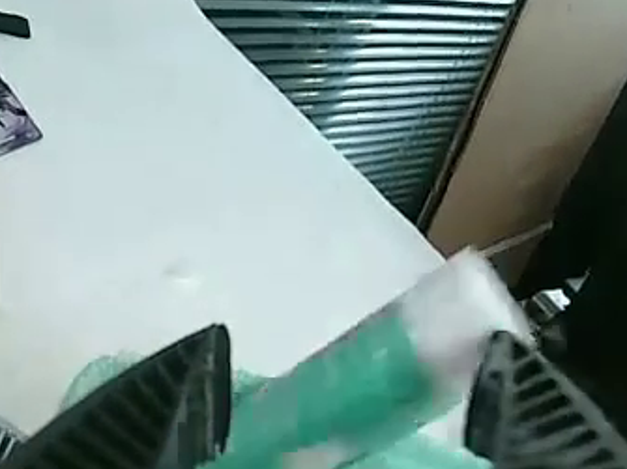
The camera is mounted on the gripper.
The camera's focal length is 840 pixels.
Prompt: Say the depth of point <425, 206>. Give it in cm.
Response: approx. 132.1 cm

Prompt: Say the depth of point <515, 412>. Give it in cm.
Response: approx. 11.3 cm

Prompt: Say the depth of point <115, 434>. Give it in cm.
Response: approx. 10.5 cm

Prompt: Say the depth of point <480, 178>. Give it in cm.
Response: approx. 134.3 cm

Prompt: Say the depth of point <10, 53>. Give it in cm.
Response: approx. 58.9 cm

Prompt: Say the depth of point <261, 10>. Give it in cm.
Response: approx. 95.6 cm

